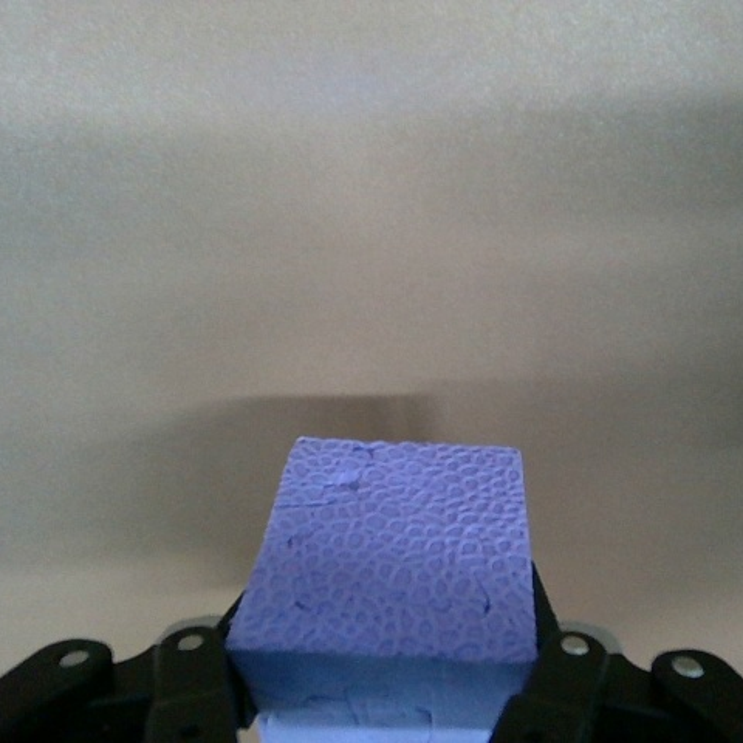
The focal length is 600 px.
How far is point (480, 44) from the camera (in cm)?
16.5
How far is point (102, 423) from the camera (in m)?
0.196
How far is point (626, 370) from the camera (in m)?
0.211
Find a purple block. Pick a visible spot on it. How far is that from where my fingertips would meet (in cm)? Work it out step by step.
Where the fingertips would meet: at (400, 605), depth: about 16.4 cm
Purple block: at (393, 571), depth: about 12.3 cm
Ahead = object depth - fingertip depth = 12.3 - 16.4 = -4.1 cm
Right of the fingertips: about 0.1 cm
Down from the fingertips: about -2.3 cm
Straight-line distance = sqrt(ahead^2 + right^2 + down^2) = sqrt((-4.1)^2 + 0.1^2 + (-2.3)^2) = 4.7 cm
